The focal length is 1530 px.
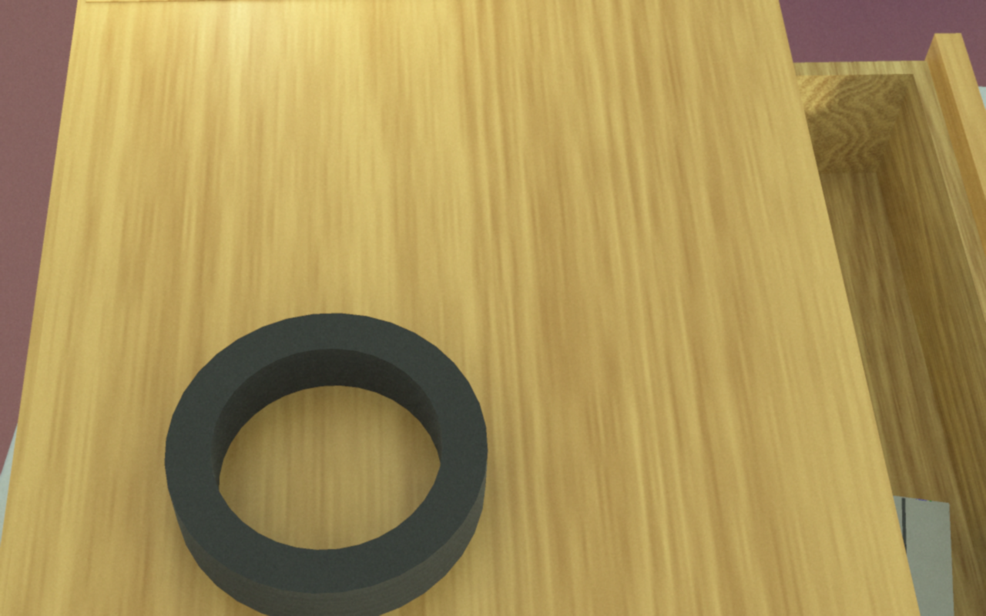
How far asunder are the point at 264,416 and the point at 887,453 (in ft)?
0.910

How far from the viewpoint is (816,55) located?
2.157 m

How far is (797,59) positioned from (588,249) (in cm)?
164.9

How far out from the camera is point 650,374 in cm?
55.2

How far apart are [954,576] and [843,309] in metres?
0.133

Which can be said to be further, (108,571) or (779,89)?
(779,89)

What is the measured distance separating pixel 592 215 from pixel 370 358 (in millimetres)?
118

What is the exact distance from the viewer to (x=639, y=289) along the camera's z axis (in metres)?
0.573

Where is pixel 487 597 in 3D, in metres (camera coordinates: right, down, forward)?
(-0.002, 0.095, 0.500)

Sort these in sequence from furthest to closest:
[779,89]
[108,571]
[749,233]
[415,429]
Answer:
[779,89]
[749,233]
[415,429]
[108,571]

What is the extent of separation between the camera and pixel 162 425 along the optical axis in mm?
533

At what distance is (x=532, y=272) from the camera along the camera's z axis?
0.576m

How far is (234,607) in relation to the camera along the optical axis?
495 mm

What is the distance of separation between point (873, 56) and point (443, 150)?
65.89 inches

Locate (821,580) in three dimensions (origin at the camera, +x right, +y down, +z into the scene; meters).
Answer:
(0.109, 0.090, 0.508)

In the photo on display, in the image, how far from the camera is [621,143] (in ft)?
2.017

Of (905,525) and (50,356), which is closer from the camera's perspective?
(50,356)

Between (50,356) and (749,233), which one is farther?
(749,233)

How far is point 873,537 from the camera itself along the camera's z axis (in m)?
0.517

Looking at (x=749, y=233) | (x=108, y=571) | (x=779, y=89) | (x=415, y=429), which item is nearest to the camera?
(x=108, y=571)

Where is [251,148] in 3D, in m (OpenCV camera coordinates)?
(-0.096, -0.063, 0.607)

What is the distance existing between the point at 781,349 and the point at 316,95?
21.5 centimetres

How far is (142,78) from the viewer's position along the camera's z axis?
626mm
